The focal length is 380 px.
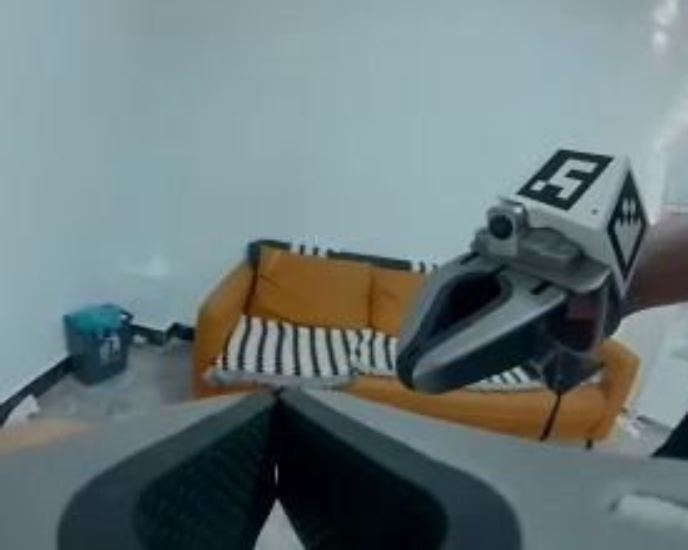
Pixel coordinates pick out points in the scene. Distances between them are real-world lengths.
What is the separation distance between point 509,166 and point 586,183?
1.788 m

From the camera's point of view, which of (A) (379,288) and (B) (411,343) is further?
(A) (379,288)

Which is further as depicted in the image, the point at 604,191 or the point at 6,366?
the point at 6,366

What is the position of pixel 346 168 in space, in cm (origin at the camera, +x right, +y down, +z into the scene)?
(2.0, -51.0, 177.9)

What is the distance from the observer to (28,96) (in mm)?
871

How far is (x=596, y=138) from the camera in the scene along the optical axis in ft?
5.856

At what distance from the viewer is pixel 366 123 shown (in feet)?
5.634

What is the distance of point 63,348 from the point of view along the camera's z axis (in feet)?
4.585

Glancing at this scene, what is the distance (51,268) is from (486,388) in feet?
5.656

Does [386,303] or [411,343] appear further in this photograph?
[386,303]

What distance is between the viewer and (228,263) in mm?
1904

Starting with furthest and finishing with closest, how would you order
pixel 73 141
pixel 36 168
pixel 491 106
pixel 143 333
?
pixel 143 333, pixel 491 106, pixel 73 141, pixel 36 168

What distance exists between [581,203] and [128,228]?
201.5 cm

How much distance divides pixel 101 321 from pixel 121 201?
61.8 centimetres

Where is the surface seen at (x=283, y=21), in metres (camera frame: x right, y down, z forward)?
(-0.259, -1.219, 1.536)

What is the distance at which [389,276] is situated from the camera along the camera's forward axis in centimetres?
180.7

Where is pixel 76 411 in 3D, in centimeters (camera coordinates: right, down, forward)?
(-103.8, 60.2, 129.2)

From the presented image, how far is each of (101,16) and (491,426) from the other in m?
2.248

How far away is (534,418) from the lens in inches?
56.22

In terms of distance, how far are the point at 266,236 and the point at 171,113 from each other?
2.638 feet

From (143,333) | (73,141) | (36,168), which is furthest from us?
(143,333)

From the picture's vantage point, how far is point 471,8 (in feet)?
5.129

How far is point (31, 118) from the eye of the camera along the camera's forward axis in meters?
0.913
